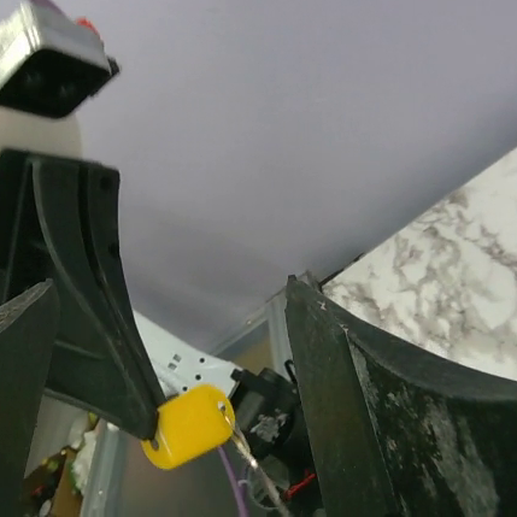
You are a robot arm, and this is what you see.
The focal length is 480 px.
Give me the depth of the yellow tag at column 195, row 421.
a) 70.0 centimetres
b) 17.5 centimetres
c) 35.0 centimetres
b)

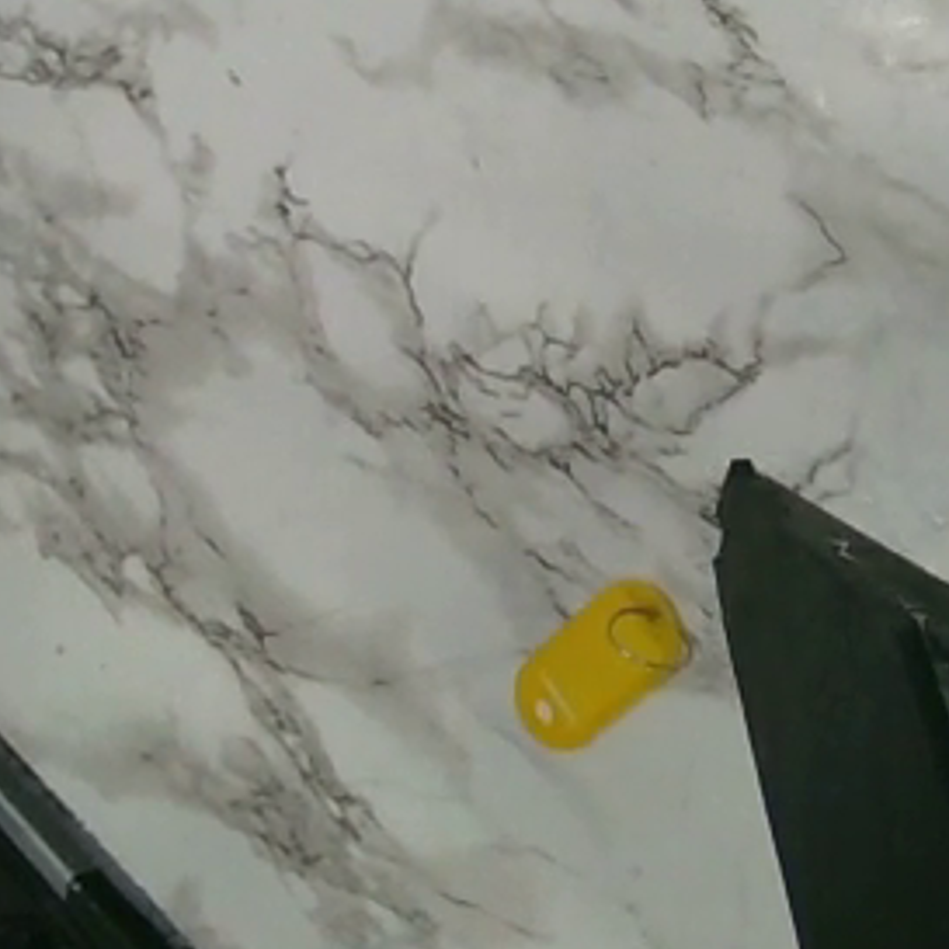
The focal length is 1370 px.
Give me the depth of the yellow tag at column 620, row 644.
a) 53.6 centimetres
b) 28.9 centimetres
b)

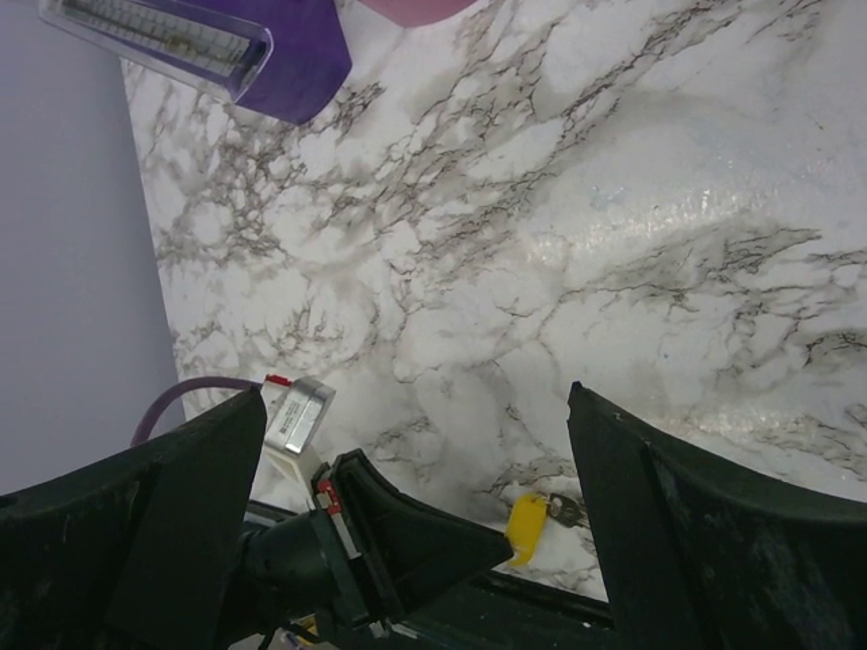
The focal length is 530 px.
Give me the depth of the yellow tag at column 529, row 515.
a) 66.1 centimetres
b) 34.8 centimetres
b)

